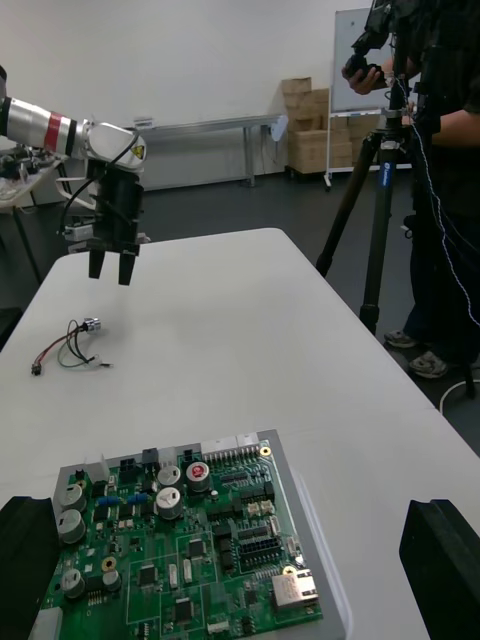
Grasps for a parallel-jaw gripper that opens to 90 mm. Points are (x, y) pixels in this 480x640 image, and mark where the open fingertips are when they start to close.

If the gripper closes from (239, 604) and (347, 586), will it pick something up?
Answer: Yes

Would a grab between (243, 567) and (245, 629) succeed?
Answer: No

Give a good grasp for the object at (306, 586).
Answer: [[284, 561], [303, 632]]

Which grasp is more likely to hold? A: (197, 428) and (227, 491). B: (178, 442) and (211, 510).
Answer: B

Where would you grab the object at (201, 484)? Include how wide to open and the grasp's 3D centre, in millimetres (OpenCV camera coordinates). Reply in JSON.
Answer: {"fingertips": [[184, 444], [208, 504]], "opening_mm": 63, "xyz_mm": [-31, 122, 316]}

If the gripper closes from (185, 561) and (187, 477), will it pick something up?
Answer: No

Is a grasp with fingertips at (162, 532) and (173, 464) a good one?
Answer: Yes

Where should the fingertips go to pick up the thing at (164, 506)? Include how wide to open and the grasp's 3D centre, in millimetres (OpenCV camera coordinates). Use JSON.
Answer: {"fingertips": [[168, 537], [170, 461]], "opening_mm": 64, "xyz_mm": [-50, 134, 300]}

